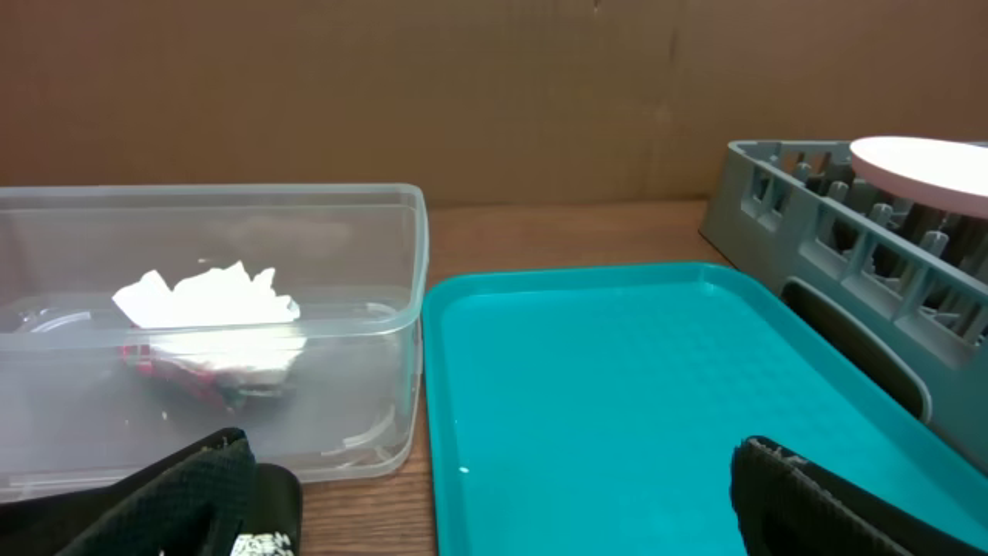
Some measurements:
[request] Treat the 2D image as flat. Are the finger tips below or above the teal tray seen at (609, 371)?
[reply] below
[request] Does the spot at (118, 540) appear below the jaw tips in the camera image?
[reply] yes
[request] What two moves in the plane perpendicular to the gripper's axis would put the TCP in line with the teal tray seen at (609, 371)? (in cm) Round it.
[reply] 8 to the right; 15 down
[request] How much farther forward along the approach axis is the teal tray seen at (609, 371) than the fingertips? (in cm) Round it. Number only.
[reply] 23
